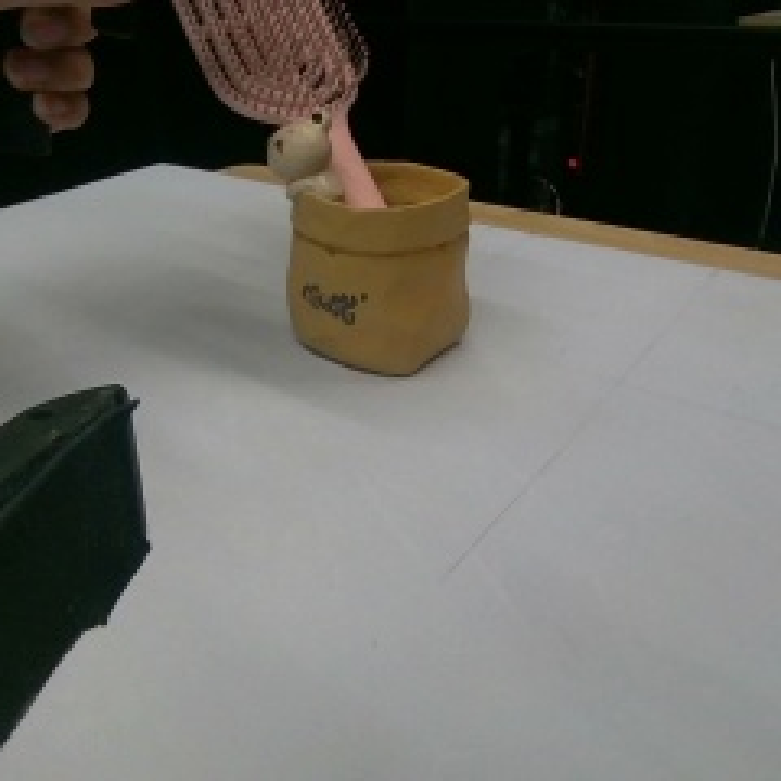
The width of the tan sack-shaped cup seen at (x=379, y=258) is 7.6 centimetres.
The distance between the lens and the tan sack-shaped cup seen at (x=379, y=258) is 28.7 centimetres.
